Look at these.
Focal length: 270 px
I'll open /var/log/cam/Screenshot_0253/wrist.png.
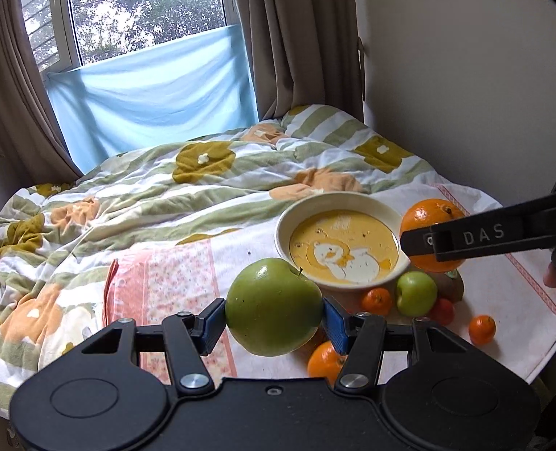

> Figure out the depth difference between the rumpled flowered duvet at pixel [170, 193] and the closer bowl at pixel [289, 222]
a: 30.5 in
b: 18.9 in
b
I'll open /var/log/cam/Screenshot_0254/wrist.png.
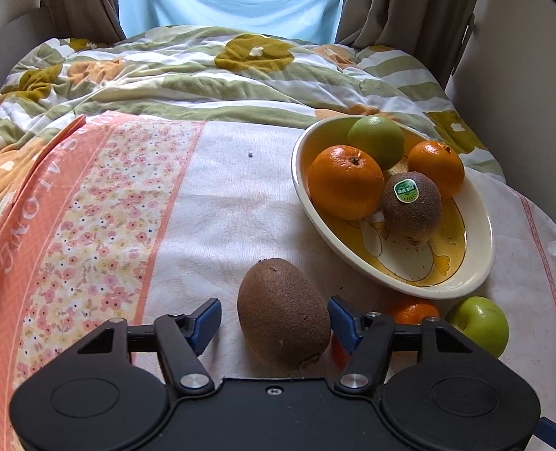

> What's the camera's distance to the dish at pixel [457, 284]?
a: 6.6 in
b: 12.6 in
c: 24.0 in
a
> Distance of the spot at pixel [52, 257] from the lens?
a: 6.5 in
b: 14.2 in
a
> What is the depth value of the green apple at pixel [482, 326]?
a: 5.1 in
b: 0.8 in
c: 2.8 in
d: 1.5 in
a
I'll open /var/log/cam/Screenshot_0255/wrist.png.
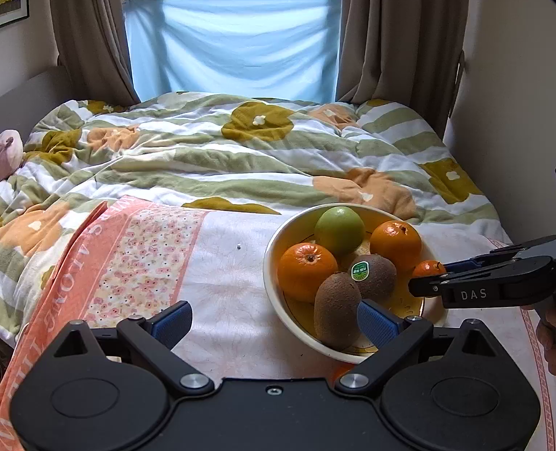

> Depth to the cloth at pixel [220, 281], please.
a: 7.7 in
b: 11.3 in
b
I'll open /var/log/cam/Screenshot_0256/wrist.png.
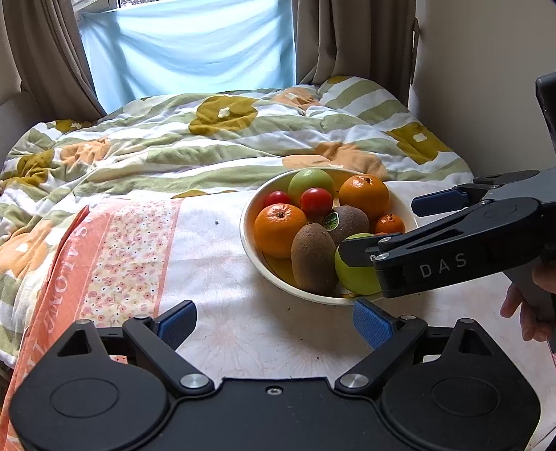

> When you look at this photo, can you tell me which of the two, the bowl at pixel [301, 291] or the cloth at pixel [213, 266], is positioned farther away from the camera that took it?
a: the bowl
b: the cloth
b
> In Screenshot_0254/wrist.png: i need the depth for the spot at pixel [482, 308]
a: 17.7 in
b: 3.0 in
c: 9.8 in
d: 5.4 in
d
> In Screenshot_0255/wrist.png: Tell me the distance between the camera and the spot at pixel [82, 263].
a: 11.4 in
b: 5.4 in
a
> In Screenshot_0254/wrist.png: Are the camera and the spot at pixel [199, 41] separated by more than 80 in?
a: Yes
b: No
b
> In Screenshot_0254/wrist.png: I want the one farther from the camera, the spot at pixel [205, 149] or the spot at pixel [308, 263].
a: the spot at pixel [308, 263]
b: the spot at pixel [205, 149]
b
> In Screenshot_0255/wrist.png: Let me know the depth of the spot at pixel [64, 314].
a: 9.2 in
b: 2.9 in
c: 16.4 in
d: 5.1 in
a
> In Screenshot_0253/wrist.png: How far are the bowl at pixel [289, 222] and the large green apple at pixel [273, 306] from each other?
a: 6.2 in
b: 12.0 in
b
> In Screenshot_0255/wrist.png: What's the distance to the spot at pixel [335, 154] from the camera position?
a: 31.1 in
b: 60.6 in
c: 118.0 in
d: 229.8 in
a
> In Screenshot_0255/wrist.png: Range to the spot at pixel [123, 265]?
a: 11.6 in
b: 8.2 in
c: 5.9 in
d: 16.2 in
a
